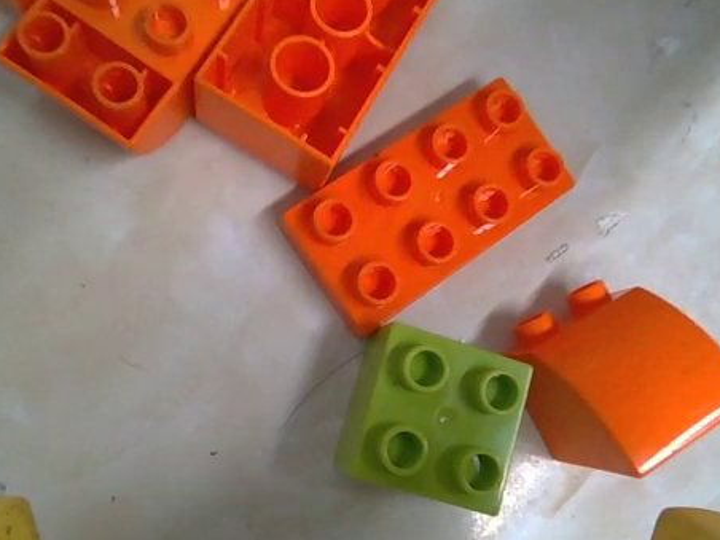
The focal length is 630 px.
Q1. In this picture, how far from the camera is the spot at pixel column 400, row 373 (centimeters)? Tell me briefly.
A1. About 12.0 cm.

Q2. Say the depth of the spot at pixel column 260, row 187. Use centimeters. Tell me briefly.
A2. About 14.4 cm.

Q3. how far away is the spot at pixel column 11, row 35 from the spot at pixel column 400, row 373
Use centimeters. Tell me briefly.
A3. It's about 9.9 cm.

